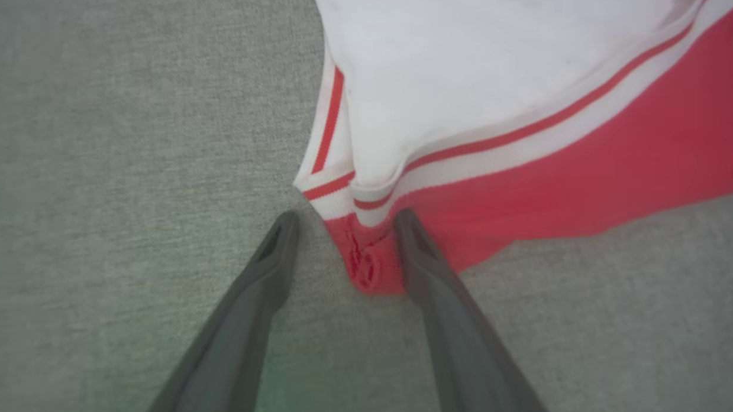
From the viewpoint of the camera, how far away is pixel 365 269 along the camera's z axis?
0.096 m

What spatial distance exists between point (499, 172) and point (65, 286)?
0.499 feet

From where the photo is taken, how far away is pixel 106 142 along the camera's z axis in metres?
0.101

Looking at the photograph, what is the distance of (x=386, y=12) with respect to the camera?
0.364ft

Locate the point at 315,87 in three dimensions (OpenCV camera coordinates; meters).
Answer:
(-0.019, -0.045, 0.108)

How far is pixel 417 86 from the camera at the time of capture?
10.4 centimetres

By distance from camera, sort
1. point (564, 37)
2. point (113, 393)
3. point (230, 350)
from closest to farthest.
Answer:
point (230, 350) < point (113, 393) < point (564, 37)

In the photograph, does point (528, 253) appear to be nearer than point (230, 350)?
No

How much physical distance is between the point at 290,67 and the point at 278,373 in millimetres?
108

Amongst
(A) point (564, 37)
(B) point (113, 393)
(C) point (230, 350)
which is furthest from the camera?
(A) point (564, 37)

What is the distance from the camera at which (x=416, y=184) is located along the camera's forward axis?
0.099 meters

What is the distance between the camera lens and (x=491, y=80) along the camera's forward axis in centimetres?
10.5

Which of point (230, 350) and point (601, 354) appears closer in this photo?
point (230, 350)

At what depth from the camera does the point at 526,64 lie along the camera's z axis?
106 mm

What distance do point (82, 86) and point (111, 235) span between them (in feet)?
0.204

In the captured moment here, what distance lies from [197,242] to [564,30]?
0.519ft

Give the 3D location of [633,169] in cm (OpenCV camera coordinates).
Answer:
(9.7, -1.3, 10.3)

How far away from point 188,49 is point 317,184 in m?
0.076

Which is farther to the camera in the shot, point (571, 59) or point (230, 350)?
point (571, 59)

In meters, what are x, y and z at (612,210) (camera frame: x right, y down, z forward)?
(0.087, 0.001, 0.102)

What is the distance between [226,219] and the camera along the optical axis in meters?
0.098

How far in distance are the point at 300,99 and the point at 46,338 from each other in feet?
0.389

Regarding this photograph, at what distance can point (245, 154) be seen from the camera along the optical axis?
0.102 meters
